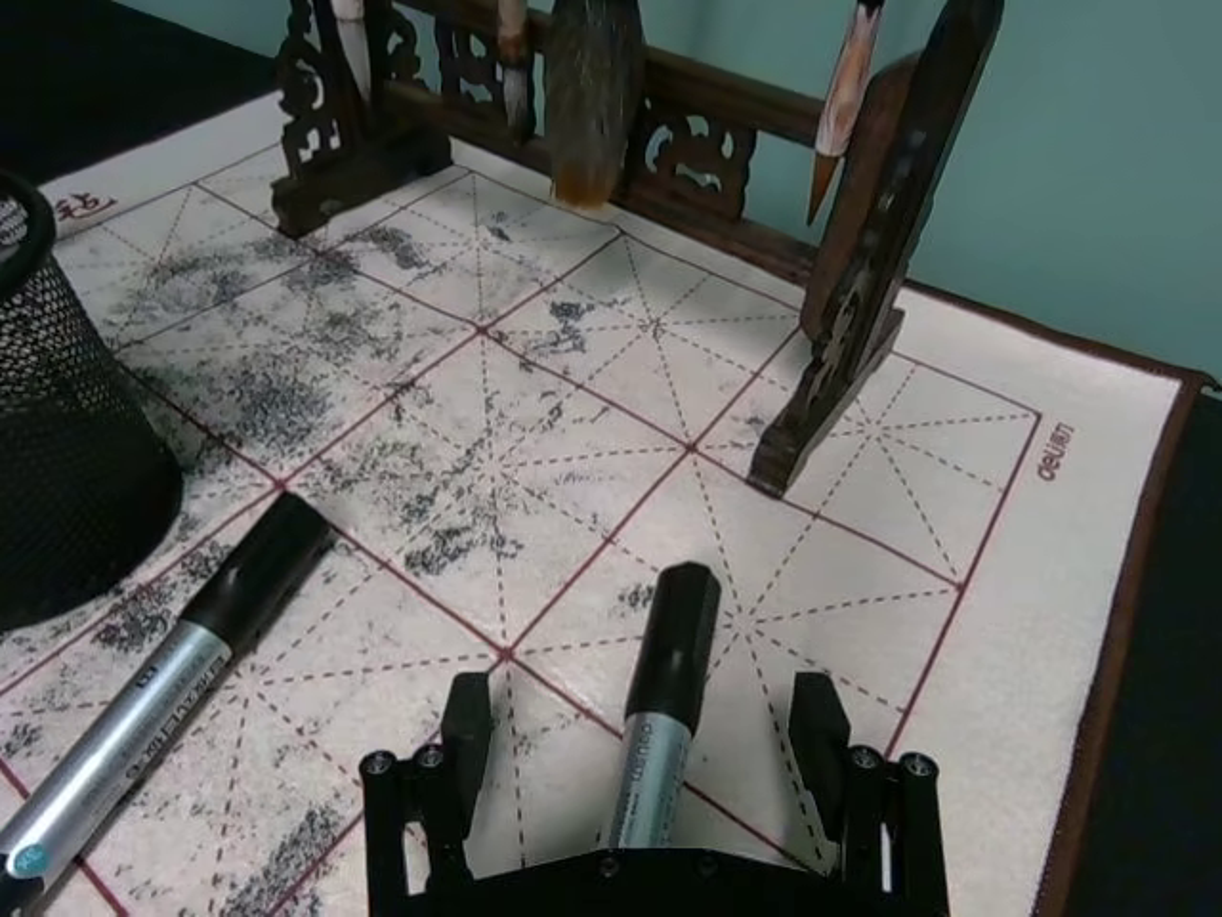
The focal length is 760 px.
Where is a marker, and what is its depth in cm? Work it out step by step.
Position in the image: (226, 616)
Edge pixels: (126, 685), (179, 728)
Apparent size = sqrt((179 - 126)^2 + (728 - 685)^2) = 68 px
True size ≈ 1.7 cm
Distance = focal length * true size / apparent size = 760 * 1.7 / 68 = 19.0 cm
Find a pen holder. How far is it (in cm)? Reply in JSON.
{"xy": [90, 482], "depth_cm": 20.3}
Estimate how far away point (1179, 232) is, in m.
0.283
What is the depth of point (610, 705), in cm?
20.2
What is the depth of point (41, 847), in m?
0.162
